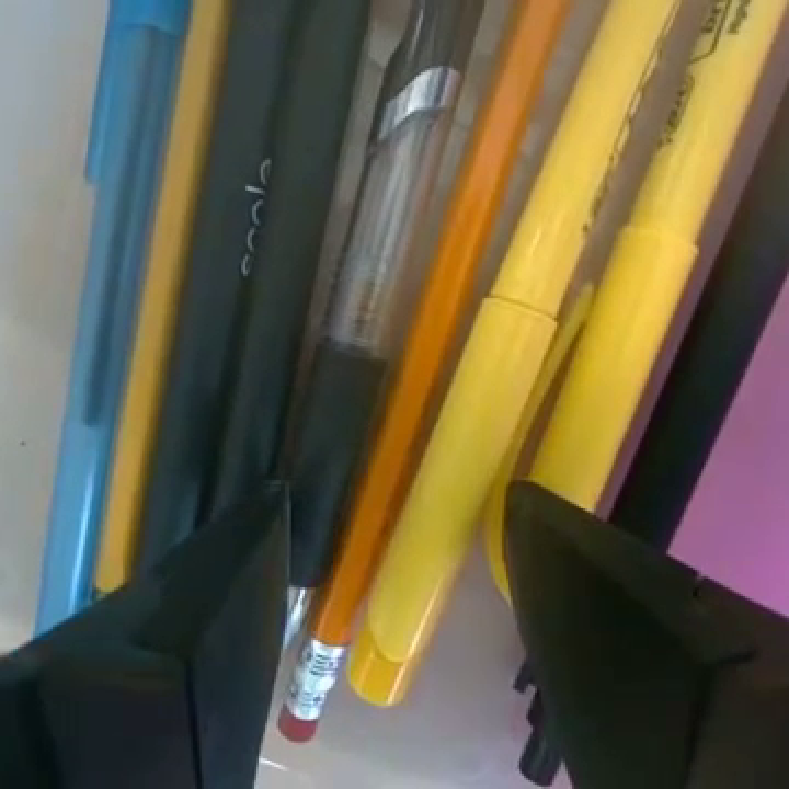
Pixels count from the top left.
In the gripper frame, the vertical correction needed to align with the blue pen seen at x=136, y=121 is 6 centimetres up.
The lateral move that lines the hand up with the blue pen seen at x=136, y=121 is 4 centimetres left.
The side of the gripper that the orange pencil is on is the right.
Viewed through the wrist-mounted camera, the orange pencil is displaced vertically from the gripper's boresight by 7 centimetres up.
The yellow pen seen at x=516, y=321 is located 3 centimetres from the end effector's fingertips.
